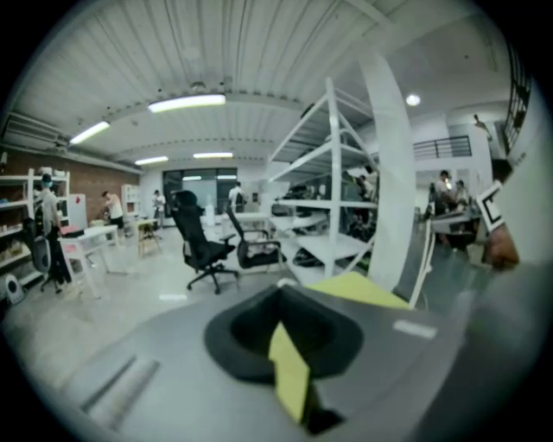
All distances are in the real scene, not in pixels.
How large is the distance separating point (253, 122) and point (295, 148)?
5.293 feet

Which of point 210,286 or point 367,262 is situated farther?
point 210,286

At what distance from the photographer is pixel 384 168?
2.631 feet

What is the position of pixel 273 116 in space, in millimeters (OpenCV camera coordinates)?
(-103, -2292, 2351)

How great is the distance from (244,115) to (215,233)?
3.373 m

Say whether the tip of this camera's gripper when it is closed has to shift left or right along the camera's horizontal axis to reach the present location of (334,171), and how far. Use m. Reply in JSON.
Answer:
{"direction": "right", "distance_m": 0.362}

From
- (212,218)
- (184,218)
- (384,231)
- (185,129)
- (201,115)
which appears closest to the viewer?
(384,231)

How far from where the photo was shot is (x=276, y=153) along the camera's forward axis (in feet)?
6.742

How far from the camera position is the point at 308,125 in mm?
1178

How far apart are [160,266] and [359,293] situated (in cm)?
270.8

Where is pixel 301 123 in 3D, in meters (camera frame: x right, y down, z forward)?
(0.242, -1.006, 1.121)

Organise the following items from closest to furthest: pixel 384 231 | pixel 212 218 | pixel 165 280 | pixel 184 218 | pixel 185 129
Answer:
pixel 384 231, pixel 184 218, pixel 165 280, pixel 185 129, pixel 212 218

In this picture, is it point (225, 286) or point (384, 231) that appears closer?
point (384, 231)

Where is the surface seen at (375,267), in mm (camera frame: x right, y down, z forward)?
(827, 390, 919)

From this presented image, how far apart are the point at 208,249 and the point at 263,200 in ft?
13.444

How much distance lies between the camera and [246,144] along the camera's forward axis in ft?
11.747

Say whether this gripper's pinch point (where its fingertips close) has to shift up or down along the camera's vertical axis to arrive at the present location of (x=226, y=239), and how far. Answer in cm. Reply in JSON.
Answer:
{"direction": "down", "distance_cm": 14.7}

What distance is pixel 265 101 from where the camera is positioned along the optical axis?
172.0cm

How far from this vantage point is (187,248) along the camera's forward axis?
3.874ft

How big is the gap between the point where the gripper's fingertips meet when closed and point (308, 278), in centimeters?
142.3

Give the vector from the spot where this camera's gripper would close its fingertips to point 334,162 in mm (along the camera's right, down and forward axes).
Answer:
(362, -439, 655)

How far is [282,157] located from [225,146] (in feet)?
7.426

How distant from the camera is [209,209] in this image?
485.7cm

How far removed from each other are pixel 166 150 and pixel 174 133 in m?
0.870

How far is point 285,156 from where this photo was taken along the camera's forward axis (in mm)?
2276

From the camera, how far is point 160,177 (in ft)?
12.329
